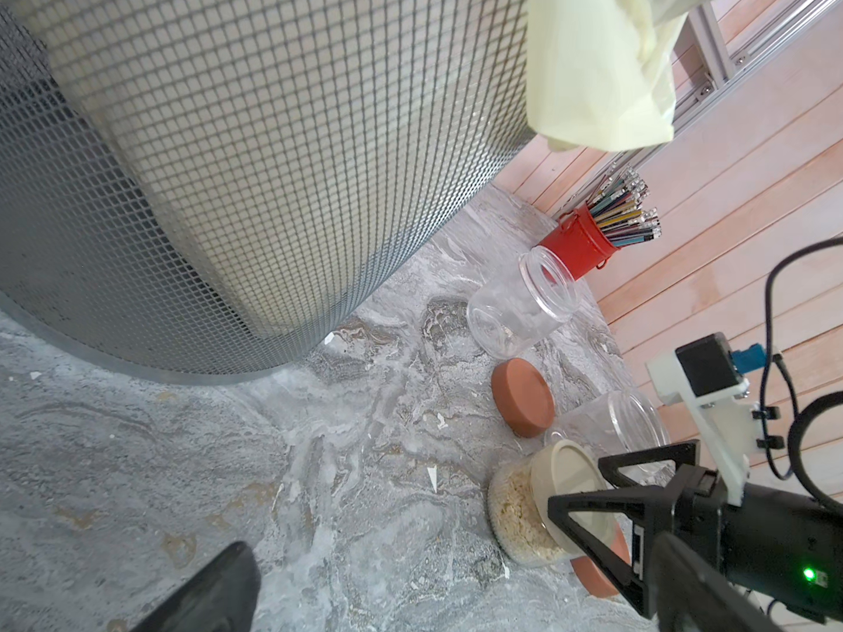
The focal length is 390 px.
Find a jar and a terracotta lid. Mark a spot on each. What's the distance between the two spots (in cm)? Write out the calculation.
Jar: pixel (526, 301), depth ~ 38.1 cm
Terracotta lid: pixel (522, 394), depth ~ 40.7 cm
Difference across the image ~ 8.8 cm
Depth difference = 40.7 - 38.1 = 2.6 cm
Straight-line distance = sqrt(difference across the image**2 + depth difference**2) = sqrt(8.8**2 + 2.6**2) = 9.2 cm
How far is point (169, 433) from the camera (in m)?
0.208
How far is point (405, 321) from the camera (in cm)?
36.9
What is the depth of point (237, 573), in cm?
8.6
